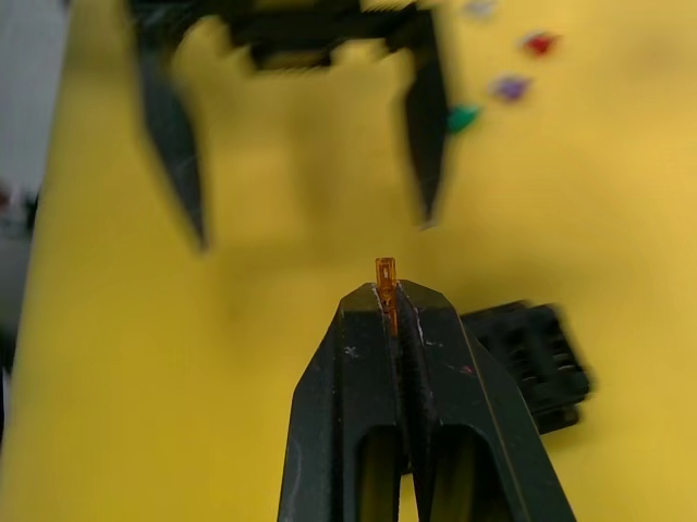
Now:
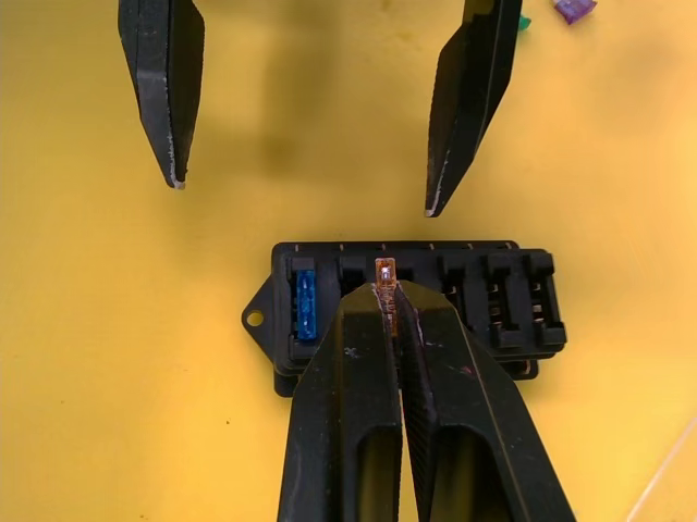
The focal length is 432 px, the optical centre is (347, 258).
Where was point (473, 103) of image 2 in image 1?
moved
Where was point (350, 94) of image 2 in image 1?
[344, 209]
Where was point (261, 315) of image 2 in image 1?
hidden
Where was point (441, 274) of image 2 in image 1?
hidden
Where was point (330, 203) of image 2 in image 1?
hidden
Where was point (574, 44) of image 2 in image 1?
[522, 119]
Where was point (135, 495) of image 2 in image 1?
out of view
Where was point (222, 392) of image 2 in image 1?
hidden
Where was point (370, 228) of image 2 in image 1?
hidden
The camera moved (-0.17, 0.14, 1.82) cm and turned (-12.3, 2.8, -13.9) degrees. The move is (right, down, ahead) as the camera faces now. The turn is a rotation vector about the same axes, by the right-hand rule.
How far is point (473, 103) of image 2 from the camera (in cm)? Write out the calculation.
In image 1: it moved, so can't triangulate
Depth by eye ~ 11.6 cm
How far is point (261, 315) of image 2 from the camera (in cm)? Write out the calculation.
In image 1: hidden, so can't triangulate
Depth by eye ~ 13.9 cm
